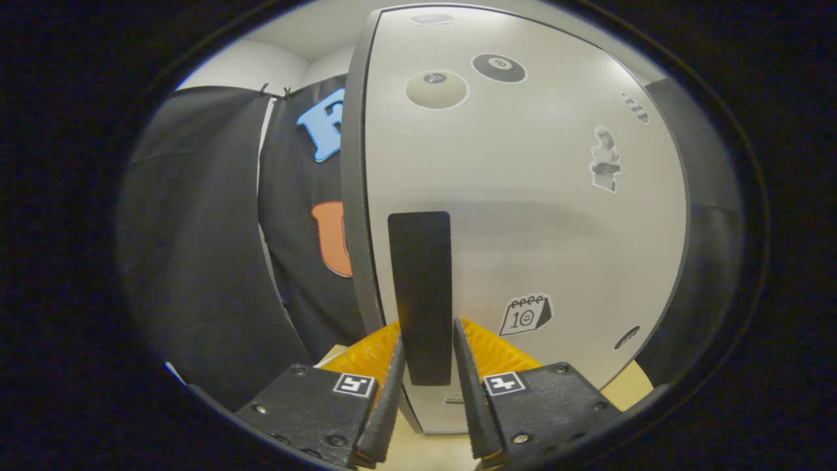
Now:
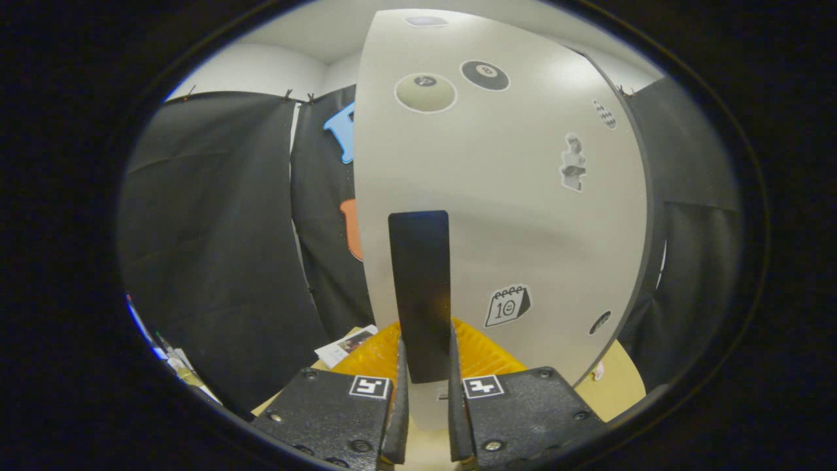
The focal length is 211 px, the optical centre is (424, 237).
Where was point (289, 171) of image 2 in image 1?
[257, 171]
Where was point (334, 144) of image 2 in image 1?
[307, 141]
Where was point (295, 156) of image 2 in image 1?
[265, 154]
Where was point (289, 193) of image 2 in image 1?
[258, 196]
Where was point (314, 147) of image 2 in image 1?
[285, 145]
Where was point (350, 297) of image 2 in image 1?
[327, 313]
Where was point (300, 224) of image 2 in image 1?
[269, 230]
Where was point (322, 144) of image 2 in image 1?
[294, 141]
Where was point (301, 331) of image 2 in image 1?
[279, 349]
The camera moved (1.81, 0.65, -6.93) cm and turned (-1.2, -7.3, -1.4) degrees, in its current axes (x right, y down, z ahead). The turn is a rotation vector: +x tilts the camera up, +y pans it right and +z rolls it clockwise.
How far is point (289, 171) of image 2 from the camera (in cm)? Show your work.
Same point in image 1: (257, 171)
Lens distortion: too large to triangulate
Depth ≈ 85.6 cm
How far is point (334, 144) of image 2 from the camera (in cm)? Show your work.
Same point in image 1: (307, 141)
Lens distortion: too large to triangulate
Depth ≈ 82.6 cm
